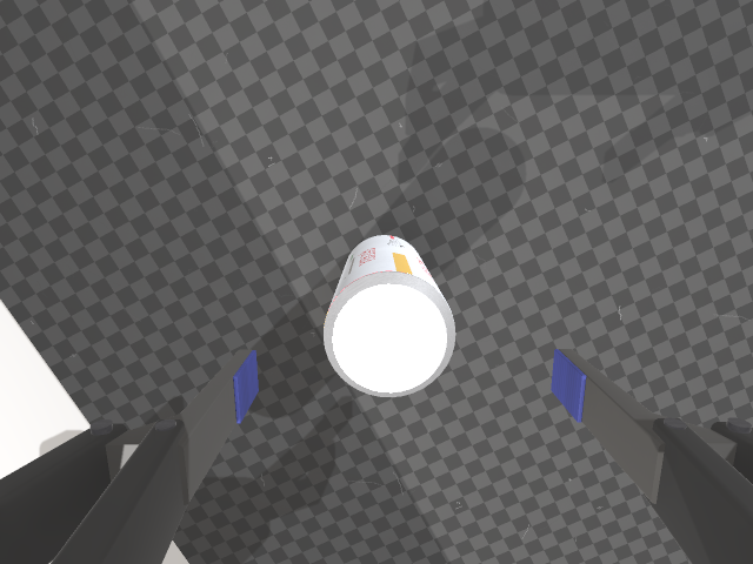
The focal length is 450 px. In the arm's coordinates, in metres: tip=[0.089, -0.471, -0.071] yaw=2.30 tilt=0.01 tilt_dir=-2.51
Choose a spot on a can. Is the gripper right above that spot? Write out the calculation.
Can: pixel (388, 321)
Going straight down, the gripper lands at: (402, 353)
Gap right in the image: about -0.006 m
Gap up in the image: about 0.013 m
Image right, in the arm's axes = (cos(yaw), sin(yaw)) = (cos(2.30), sin(2.30)) = (-0.666, 0.746)
Image up, in the arm's axes = (-sin(yaw), cos(yaw)) = (-0.746, -0.666)
Move = gap right * image right + gap up * image up = -0.006 * (-0.666, 0.746) + 0.013 * (-0.746, -0.666) = (-0.006, -0.013) m
Target = tip + move = (0.089, -0.471) + (-0.006, -0.013) = (0.083, -0.484) m
Distance to move = sqrt((-0.006)^2 + (-0.013)^2) = 0.014 m
Lined up (within 0.02 m)? 0.014 < 0.02, so yes
